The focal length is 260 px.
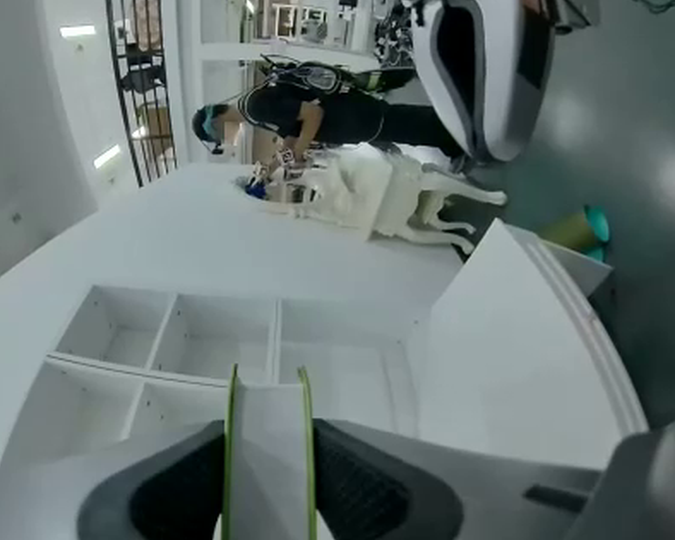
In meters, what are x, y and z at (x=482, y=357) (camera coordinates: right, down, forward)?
(0.378, 0.212, 0.634)

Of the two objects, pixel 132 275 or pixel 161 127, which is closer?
pixel 132 275

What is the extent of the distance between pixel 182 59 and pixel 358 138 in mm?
3440

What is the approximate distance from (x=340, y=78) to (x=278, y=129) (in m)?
0.430

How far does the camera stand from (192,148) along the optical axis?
361.7 cm

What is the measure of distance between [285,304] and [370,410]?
46.7 cm

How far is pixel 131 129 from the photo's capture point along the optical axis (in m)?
3.445

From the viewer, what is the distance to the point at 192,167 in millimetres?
2020

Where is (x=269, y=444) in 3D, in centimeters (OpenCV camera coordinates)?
(-2.1, 6.2, 7.7)

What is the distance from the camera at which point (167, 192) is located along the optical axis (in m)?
1.579

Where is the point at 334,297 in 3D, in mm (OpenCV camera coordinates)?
(-9, 119, 1134)

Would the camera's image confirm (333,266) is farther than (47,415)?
Yes

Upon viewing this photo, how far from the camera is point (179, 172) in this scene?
1893 mm

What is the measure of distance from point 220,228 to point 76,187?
492.8cm

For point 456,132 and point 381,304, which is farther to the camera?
point 381,304

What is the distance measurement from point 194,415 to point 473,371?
79.6cm

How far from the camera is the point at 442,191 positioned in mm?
1520

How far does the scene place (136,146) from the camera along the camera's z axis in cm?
367.2

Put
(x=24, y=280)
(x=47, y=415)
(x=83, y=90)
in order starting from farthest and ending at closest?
1. (x=83, y=90)
2. (x=24, y=280)
3. (x=47, y=415)

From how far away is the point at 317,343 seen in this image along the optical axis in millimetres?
962

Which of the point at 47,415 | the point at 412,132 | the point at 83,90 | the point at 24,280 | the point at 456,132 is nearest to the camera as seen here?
the point at 456,132

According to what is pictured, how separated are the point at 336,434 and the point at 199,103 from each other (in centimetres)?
455.6

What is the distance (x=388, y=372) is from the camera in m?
0.944
